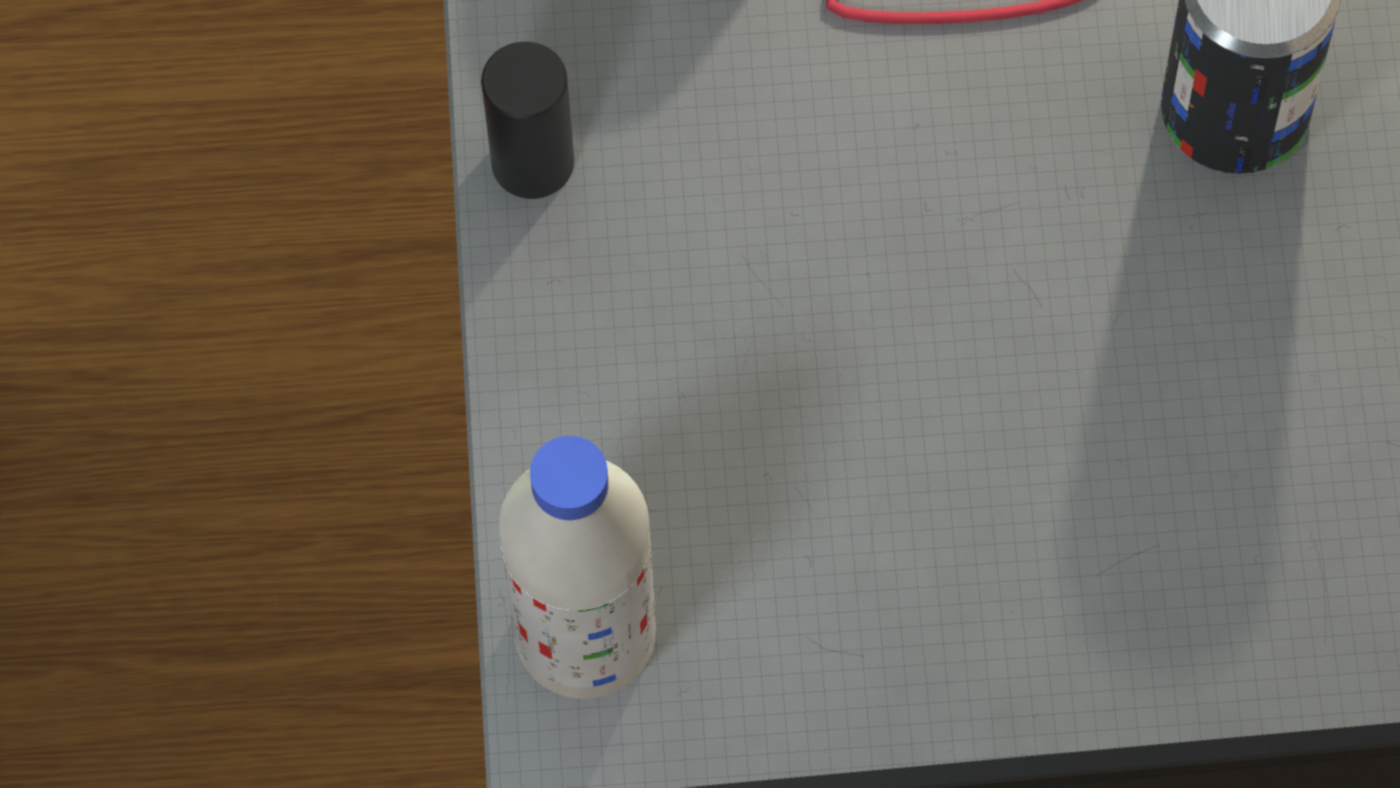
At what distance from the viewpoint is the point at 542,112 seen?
1952 millimetres

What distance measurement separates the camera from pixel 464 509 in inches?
116.26

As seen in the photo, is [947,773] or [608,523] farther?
[608,523]

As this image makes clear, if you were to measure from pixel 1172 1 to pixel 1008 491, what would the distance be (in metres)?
0.247

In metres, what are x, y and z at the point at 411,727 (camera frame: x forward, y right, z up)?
(2.897, -0.181, -0.209)

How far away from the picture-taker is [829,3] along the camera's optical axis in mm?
2056

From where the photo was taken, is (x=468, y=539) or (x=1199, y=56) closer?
(x=1199, y=56)

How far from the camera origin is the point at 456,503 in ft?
9.693

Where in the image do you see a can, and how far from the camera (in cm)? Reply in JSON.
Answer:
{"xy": [1244, 79], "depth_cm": 193.8}

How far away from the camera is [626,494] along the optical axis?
71.55 inches

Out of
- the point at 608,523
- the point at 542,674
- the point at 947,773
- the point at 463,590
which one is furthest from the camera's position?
the point at 463,590

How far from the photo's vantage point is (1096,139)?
2.034 metres

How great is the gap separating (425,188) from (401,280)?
68 millimetres

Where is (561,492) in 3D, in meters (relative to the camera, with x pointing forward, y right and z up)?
(1.776, -0.053, -0.038)

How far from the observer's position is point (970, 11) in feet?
6.737

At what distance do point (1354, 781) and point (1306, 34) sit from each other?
0.485 metres

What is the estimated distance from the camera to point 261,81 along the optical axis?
3.071 m

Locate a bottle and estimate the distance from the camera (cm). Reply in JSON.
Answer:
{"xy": [578, 571], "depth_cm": 181.1}

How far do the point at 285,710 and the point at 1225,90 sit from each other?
1.114 m
